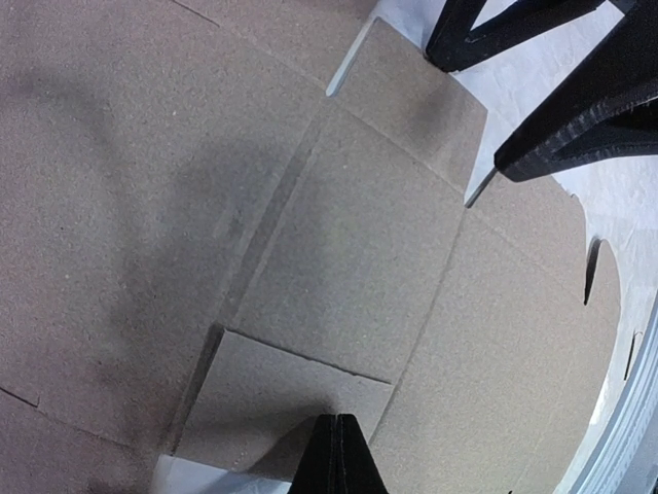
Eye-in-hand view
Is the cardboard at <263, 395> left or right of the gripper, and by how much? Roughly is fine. Left 2cm.
